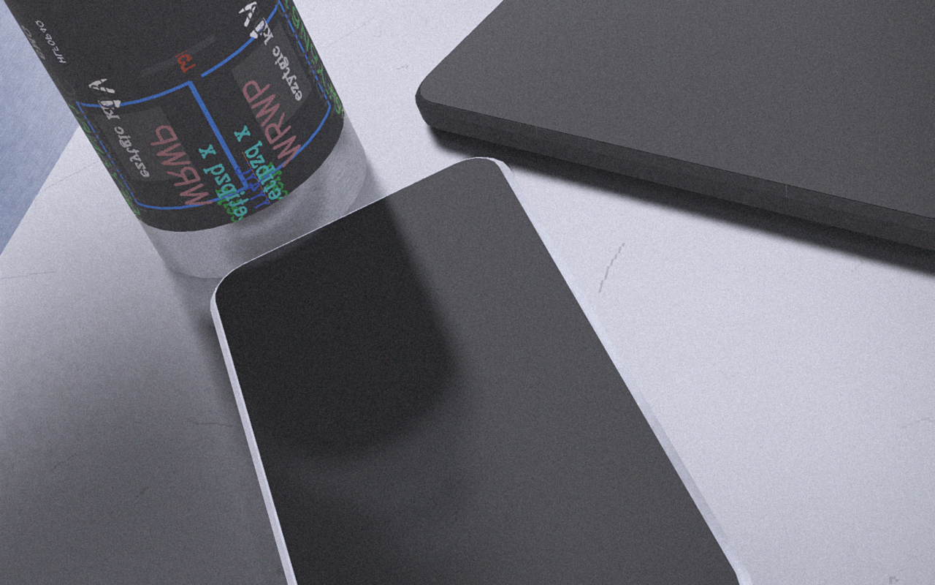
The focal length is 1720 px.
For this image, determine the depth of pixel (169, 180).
38.6 centimetres
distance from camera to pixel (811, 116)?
36.2 centimetres
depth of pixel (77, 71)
37.0 centimetres
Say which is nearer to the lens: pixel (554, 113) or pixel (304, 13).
pixel (554, 113)
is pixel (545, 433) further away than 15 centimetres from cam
yes
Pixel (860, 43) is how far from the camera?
37.4 centimetres
